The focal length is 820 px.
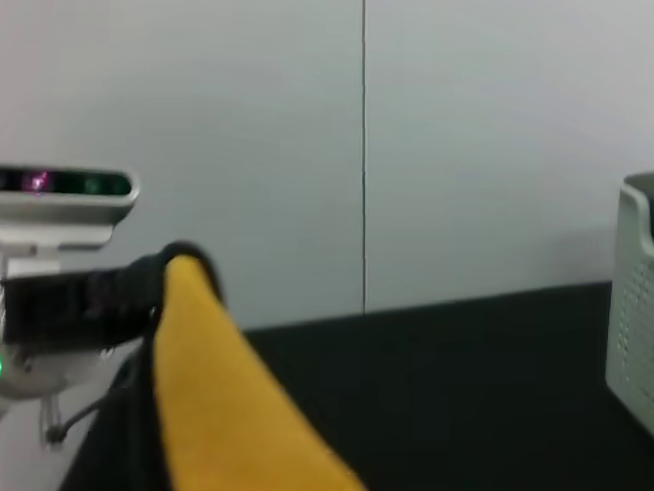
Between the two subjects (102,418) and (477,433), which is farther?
(102,418)

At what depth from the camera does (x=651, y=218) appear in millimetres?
627

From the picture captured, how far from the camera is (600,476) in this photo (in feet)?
1.990

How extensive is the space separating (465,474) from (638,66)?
534mm

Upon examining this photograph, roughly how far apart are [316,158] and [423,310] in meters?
0.200

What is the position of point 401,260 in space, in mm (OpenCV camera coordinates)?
(84, 17, 910)

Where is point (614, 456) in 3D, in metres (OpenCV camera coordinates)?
(0.224, 0.165, 0.632)

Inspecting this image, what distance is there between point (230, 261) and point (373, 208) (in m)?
0.162

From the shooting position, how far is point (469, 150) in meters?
0.885

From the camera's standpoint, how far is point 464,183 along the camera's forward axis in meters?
0.897

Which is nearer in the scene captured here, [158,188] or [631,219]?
[631,219]

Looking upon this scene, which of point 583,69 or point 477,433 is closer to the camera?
point 477,433

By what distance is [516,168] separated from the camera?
2.974 feet

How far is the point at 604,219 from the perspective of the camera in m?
0.959

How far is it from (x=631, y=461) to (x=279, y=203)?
0.421 meters

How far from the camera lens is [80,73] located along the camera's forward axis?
763mm

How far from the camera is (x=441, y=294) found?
937 mm
